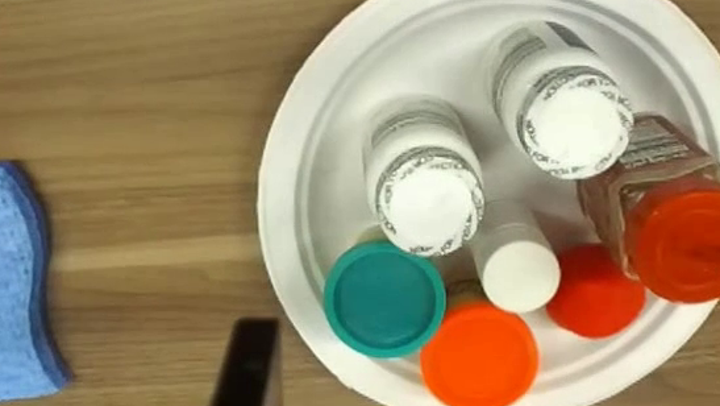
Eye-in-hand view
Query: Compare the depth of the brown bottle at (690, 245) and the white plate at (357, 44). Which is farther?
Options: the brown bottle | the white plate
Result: the white plate
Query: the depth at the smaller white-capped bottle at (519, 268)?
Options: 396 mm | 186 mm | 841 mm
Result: 396 mm
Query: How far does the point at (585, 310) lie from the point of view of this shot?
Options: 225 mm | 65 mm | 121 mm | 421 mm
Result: 421 mm
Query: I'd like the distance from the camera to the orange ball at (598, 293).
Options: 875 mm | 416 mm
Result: 416 mm
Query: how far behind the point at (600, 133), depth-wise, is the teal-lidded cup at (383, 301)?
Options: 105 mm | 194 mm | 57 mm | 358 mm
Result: 57 mm
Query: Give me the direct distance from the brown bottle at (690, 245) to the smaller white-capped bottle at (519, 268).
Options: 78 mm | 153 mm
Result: 78 mm
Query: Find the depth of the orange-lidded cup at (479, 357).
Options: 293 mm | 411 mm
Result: 411 mm
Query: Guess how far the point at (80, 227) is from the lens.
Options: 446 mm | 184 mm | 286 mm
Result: 446 mm
